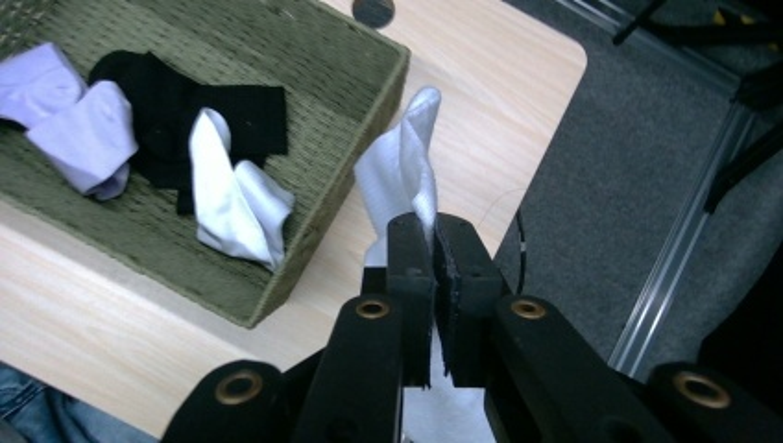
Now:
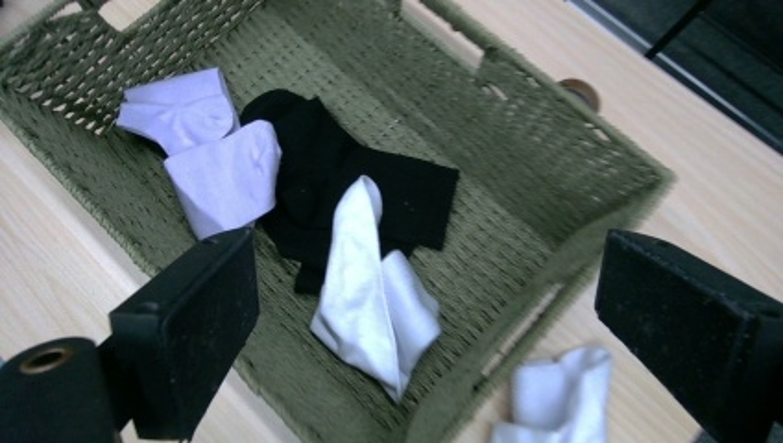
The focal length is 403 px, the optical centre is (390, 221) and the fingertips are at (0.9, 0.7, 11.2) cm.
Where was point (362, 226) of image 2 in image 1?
[213, 148]
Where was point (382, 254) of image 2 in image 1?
[233, 166]
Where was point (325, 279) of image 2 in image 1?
[195, 196]
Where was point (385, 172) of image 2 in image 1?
[224, 102]
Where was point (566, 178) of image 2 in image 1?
[366, 73]
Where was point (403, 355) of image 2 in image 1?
[270, 237]
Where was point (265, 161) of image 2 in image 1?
[116, 114]
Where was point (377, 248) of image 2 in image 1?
[228, 162]
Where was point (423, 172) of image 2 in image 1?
[256, 95]
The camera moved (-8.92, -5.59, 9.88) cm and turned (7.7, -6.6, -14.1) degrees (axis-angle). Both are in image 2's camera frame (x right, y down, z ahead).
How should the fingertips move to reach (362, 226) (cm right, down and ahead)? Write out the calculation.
Same point in image 1: (213, 148)
Lens distortion: small
Corrected for the turn = (213, 148) rotated by (-7.7, 6.6, 14.1) degrees = (284, 171)
Shift in x = 284 − 362 = -78 px
Pixels from centre = 284 − 390 = -106 px
Depth = (focal length × move right − pixels from centre × move ahead) ÷ shift = (403 × (-8.92) − (-106) × 9.88) ÷ (-78) = (-3594.76 − (-1047.28)) ÷ (-78) = -2547.48 ÷ (-78) = 32.7 cm
Right of the camera = (x − centre x) × depth ÷ focal length = (362 − 390) × 32.7 ÷ 403 = -2.3 cm
Down from the camera = (y − centre y) × depth ÷ focal length = (226 − 221) × 32.7 ÷ 403 = 0.4 cm
Offset = (right, down, depth) − fingertips = (-2.3, 0.4, 32.7) − (0.9, 0.7, 11.2) = (-3.2, -0.3, 21.5) cm
Would closing now pinch that exact spot? no
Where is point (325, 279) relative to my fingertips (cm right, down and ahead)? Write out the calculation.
Same point in image 1: (195, 196)
Lens distortion: small
Corrected for the turn = (195, 196) rotated by (-7.7, 6.6, 14.1) degrees = (255, 211)
Shift in x = 255 − 325 = -70 px
Pixels from centre = 255 − 390 = -135 px
Depth = (focal length × move right − pixels from centre × move ahead) ÷ shift = (403 × (-8.92) − (-135) × 9.88) ÷ (-70) = (-3594.76 − (-1333.8)) ÷ (-70) = -2260.96 ÷ (-70) = 32.3 cm
Right of the camera = (x − centre x) × depth ÷ focal length = (325 − 390) × 32.3 ÷ 403 = -5.2 cm
Down from the camera = (y − centre y) × depth ÷ focal length = (279 − 221) × 32.3 ÷ 403 = 4.6 cm
Offset = (right, down, depth) − fingertips = (-5.2, 4.6, 32.3) − (0.9, 0.7, 11.2) = (-6.1, 3.9, 21.1) cm
Would closing now pinch that exact spot? no
